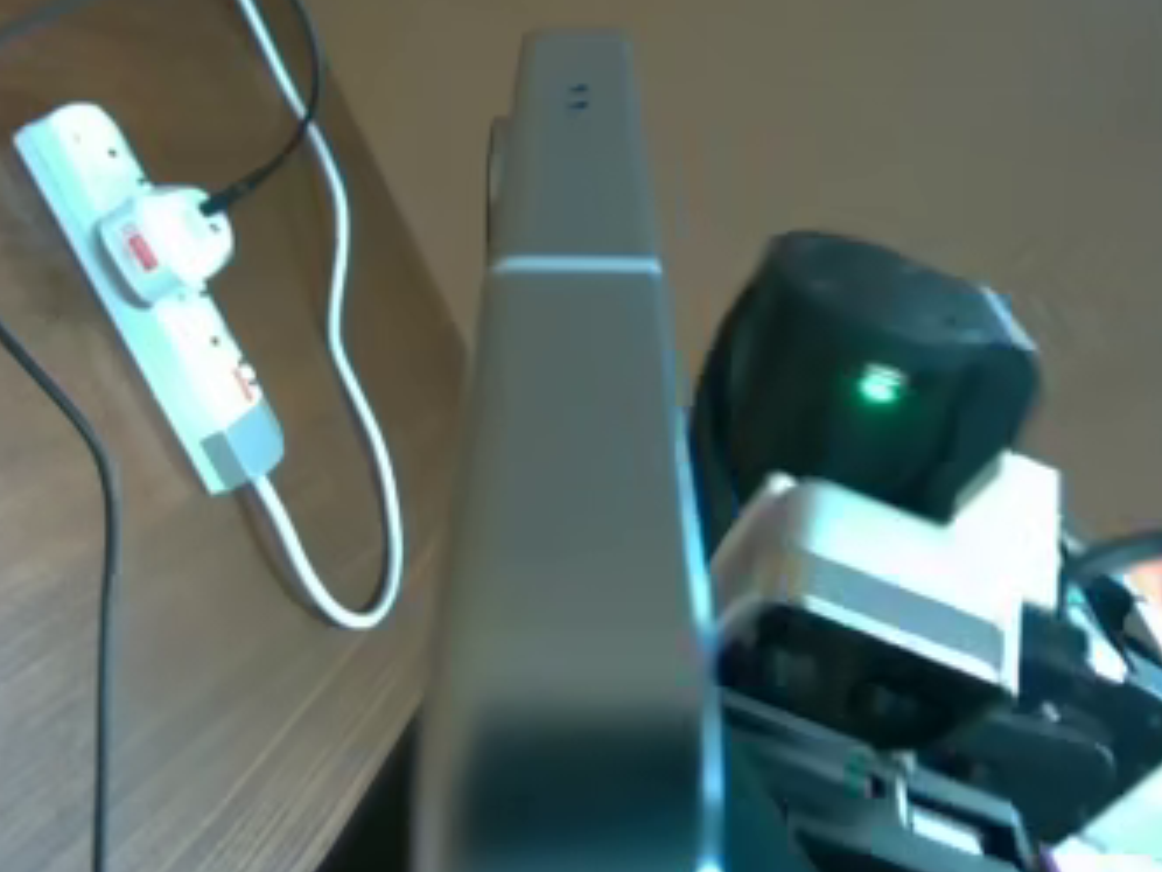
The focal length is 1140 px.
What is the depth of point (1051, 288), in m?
0.884
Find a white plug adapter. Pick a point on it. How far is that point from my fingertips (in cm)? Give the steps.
Where the fingertips would meet: pixel (554, 712), depth ≈ 9.5 cm
White plug adapter: pixel (148, 243), depth ≈ 51.7 cm
Ahead = object depth − fingertip depth = 51.7 − 9.5 = 42.2 cm
Right of the fingertips ≈ -19.0 cm
Down from the fingertips ≈ -6.5 cm
Distance = √(ahead² + right² + down²) = √(42.2² + (-19.0)² + (-6.5)²) = 46.7 cm
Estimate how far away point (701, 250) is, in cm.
92.1
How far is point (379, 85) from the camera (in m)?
0.944
